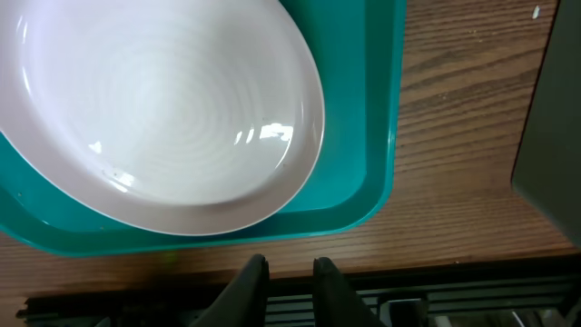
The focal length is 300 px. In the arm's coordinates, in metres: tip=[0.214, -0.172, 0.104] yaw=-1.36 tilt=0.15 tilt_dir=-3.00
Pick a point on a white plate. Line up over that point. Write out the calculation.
White plate: pixel (162, 110)
Going straight down, the gripper lands at: (292, 118)
Offset right in the picture ≈ -0.081 m
Offset up in the picture ≈ 0.005 m
Picture right, in the arm's axes = (cos(yaw), sin(yaw)) = (cos(-1.36), sin(-1.36)) = (0.209, -0.978)
Picture up, in the arm's axes = (-sin(yaw), cos(yaw)) = (0.978, 0.209)
Move = offset right × picture right + offset up × picture up = -0.081 × (0.209, -0.978) + 0.005 × (0.978, 0.209) = (-0.012, 0.080) m
New position = tip + move = (0.214, -0.172) + (-0.012, 0.080) = (0.202, -0.092) m
Distance to move = √((-0.012)² + 0.080²) = 0.081 m
Lined up before moving (within 0.02 m)? 0.081 ≥ 0.02, so no
